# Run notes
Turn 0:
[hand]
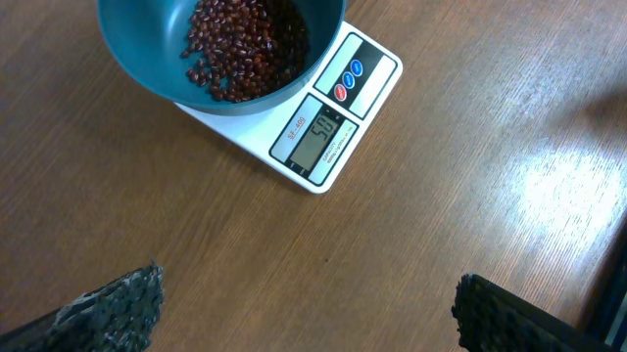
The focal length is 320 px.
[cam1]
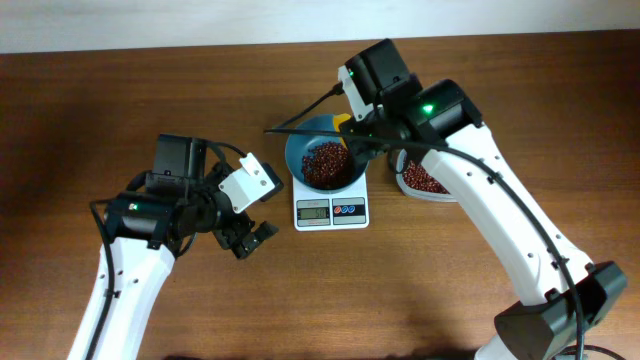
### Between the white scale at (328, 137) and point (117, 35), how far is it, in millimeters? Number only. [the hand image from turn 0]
176

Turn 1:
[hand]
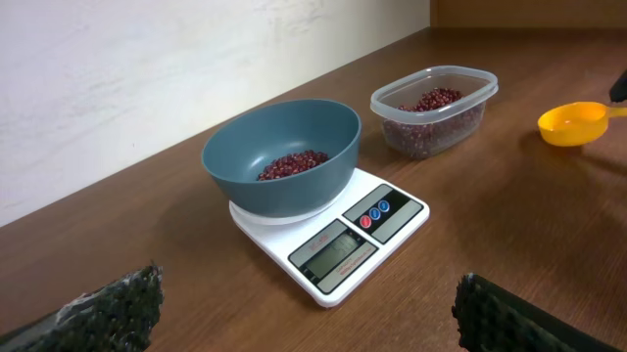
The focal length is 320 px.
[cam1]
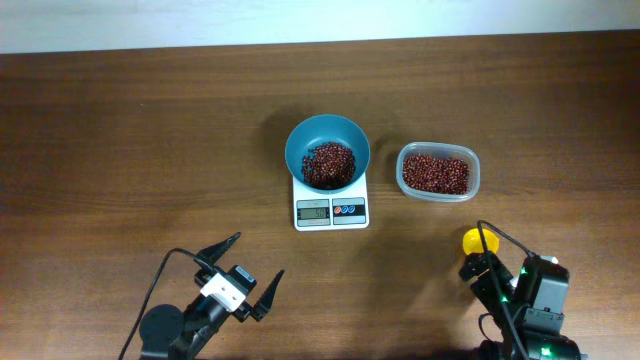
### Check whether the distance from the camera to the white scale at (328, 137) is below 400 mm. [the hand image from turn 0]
yes

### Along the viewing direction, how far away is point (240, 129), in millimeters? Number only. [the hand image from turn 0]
281

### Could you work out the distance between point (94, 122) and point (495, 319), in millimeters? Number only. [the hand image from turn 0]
354

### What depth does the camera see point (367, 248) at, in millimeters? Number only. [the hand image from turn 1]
298

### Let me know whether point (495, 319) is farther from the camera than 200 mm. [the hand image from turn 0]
no

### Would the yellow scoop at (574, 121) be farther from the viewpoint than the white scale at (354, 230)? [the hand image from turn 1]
yes

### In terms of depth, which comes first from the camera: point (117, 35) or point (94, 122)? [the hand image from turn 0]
point (117, 35)

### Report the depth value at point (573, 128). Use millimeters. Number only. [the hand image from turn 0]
311

